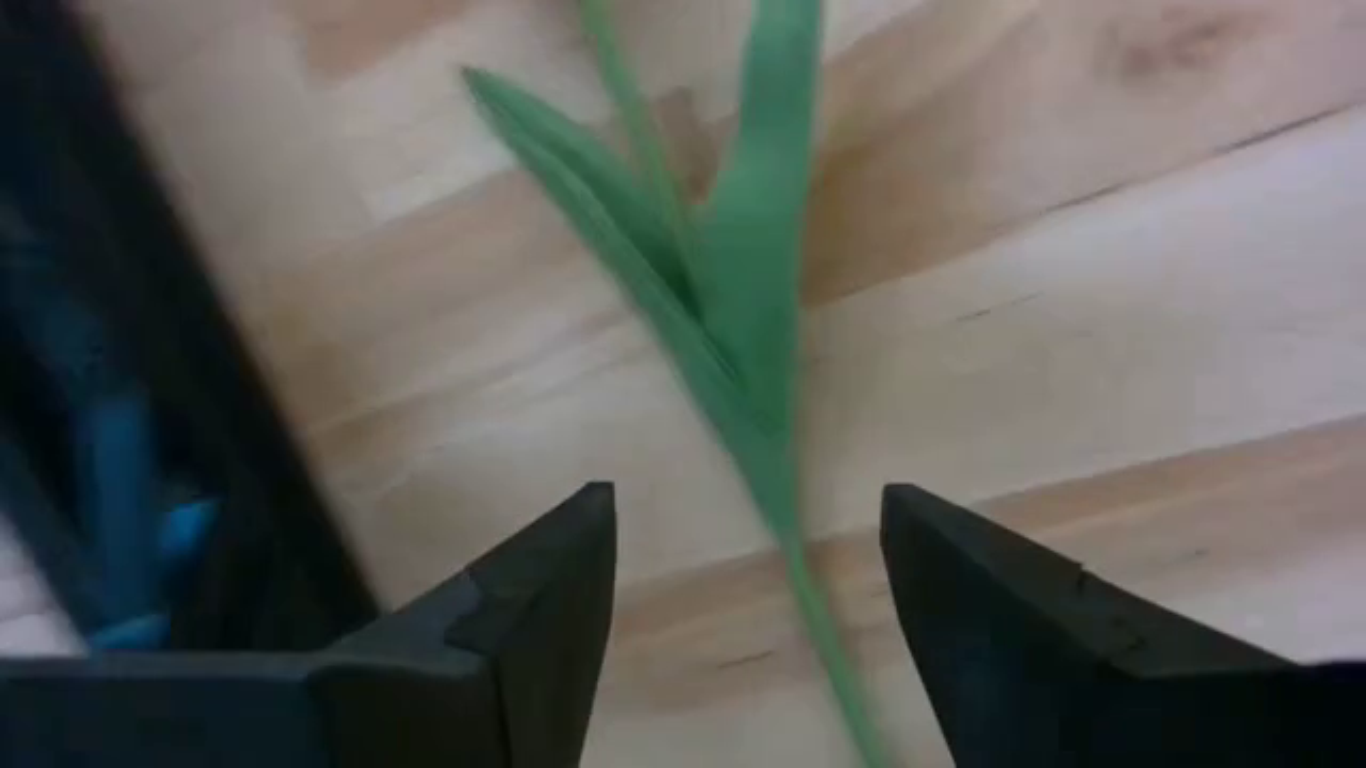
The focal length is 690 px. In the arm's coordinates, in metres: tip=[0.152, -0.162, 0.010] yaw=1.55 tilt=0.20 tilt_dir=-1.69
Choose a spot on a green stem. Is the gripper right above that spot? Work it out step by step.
Green stem: at (737, 299)
Spot straight below the gripper: (765, 459)
Offset right in the picture: about -0.007 m
Offset up in the picture: about 0.029 m
Picture right, in the arm's axes = (cos(yaw), sin(yaw)) = (cos(1.55), sin(1.55)) = (0.021, 1.000)
Picture up, in the arm's axes = (-sin(yaw), cos(yaw)) = (-1.000, 0.021)
Move = offset right * picture right + offset up * picture up = -0.007 * (0.021, 1.000) + 0.029 * (-1.000, 0.021) = (-0.029, -0.006) m
New position = tip + move = (0.152, -0.162) + (-0.029, -0.006) = (0.123, -0.168) m
Distance to move = sqrt((-0.029)^2 + (-0.006)^2) = 0.030 m
Lined up (within 0.02 m)? 0.030 >= 0.02, so no
